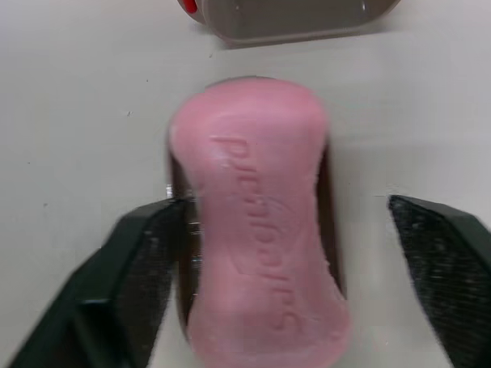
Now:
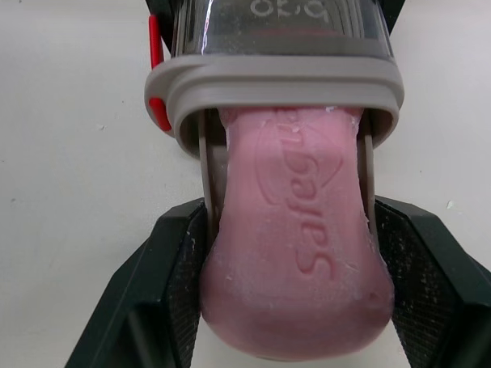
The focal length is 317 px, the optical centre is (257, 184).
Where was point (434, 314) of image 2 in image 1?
on the gripper
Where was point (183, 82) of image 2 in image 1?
moved
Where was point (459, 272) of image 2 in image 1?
on the gripper
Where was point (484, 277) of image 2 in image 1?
on the gripper
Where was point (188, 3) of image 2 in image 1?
out of view
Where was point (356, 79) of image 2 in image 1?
moved
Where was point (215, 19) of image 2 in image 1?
out of view
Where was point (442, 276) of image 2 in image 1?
on the gripper
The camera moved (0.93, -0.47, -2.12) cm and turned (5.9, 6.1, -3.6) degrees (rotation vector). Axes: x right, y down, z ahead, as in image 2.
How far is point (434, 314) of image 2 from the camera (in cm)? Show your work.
In image 1: it moves with the camera, so can't triangulate
Depth by eye ≈ 6.3 cm
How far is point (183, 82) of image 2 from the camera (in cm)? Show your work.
In image 1: it moved, so can't triangulate
Depth by eye ≈ 8.0 cm
